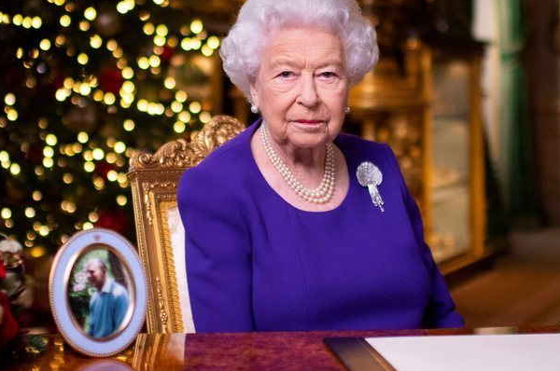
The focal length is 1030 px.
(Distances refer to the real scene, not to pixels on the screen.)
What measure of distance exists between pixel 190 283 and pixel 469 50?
16.2 feet

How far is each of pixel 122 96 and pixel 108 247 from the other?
2873mm

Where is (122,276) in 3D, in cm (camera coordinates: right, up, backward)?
(-23, -13, -152)

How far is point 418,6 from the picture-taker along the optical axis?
263 inches

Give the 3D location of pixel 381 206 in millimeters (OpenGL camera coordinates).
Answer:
(219, -45, -2226)

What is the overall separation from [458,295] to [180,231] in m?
4.07

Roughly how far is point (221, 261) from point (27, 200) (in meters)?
2.18

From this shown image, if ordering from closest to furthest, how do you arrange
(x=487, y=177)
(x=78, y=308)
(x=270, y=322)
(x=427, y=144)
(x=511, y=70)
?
(x=78, y=308), (x=270, y=322), (x=427, y=144), (x=487, y=177), (x=511, y=70)

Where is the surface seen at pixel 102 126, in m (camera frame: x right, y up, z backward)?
(-0.71, 0.24, -4.11)

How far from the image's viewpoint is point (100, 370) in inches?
57.4

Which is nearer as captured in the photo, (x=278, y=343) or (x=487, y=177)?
(x=278, y=343)

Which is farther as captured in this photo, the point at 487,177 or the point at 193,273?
the point at 487,177

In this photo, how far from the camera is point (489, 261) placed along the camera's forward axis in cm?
699

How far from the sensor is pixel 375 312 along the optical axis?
2.10 meters

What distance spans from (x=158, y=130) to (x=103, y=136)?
0.73 ft

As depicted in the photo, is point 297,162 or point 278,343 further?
point 297,162

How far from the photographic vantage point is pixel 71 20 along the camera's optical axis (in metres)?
4.10

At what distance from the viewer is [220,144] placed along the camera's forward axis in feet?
8.05

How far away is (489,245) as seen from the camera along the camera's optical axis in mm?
7136

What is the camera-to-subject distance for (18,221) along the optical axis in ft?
13.1

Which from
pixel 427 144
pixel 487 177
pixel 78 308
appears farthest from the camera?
pixel 487 177

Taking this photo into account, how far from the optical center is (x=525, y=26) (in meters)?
9.00

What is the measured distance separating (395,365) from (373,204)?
32.0 inches
